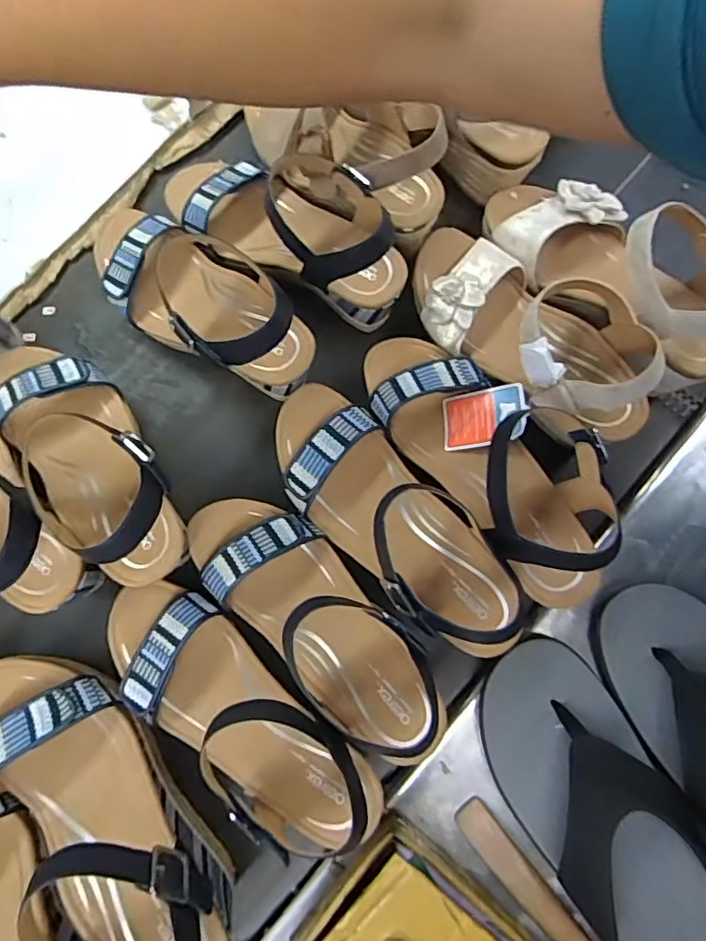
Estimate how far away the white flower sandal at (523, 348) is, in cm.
44.6
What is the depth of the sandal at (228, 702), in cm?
38.7
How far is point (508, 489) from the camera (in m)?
0.39
